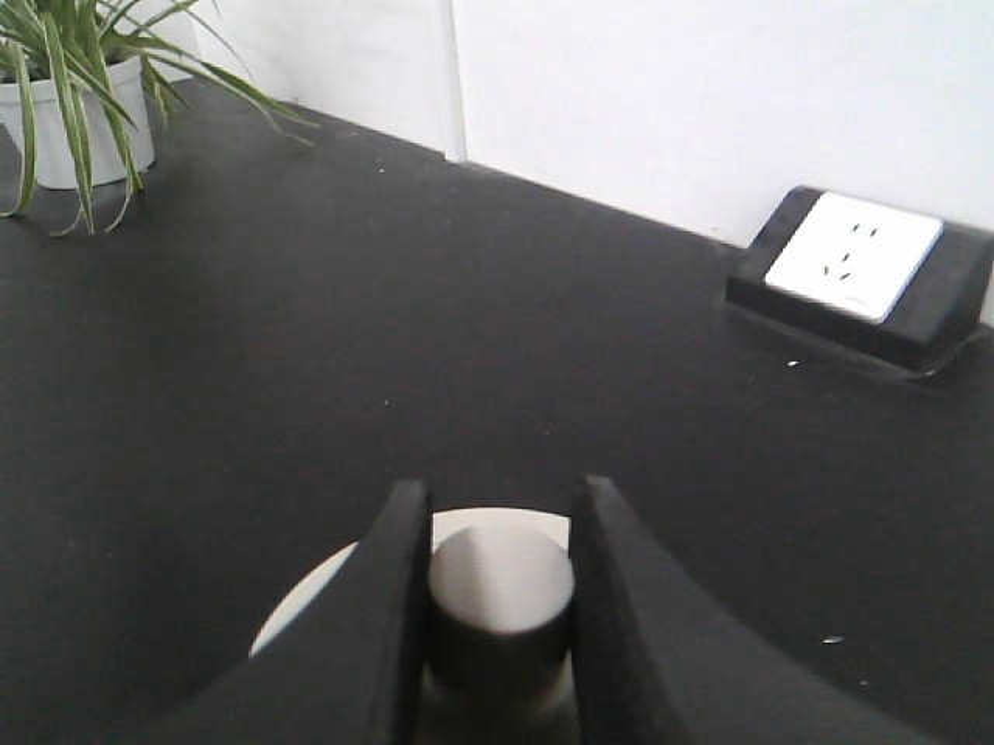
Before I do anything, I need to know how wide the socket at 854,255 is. About 8.4 cm.
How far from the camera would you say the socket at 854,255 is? About 54.3 cm.
